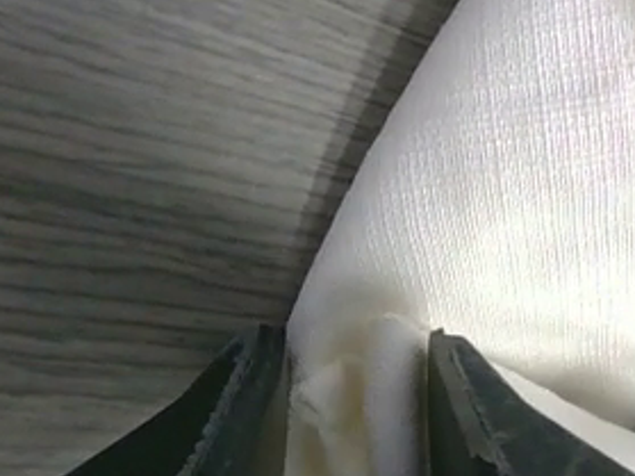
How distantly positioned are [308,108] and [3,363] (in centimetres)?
6.0

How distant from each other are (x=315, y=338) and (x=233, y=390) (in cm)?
3.7

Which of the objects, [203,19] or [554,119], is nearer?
[203,19]

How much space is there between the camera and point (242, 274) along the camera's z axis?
5.81 inches

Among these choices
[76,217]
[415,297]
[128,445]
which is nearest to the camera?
[128,445]

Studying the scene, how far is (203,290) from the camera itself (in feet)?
0.48

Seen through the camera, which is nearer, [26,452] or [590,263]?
[26,452]

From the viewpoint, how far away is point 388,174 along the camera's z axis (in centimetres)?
14.9

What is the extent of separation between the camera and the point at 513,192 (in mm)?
155

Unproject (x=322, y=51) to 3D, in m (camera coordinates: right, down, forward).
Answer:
(0.001, -0.030, 0.143)

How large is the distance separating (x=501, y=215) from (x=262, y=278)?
0.04 meters

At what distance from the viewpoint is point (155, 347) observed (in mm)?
144

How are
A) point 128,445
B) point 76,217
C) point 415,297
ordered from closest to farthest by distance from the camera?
point 128,445 < point 76,217 < point 415,297

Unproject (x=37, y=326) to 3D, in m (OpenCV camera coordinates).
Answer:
(-0.041, 0.013, 0.134)

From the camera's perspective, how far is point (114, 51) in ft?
0.42

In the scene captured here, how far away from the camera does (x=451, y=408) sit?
0.11m

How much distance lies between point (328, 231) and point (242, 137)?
0.02m

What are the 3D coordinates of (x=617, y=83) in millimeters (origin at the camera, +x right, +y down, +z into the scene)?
(54, -28, 157)

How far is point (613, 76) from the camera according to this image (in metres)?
0.16

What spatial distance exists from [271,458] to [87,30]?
6.3 centimetres

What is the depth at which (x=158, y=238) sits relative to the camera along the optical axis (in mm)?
139

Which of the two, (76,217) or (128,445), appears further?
(76,217)

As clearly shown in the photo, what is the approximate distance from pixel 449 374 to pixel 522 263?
0.04m
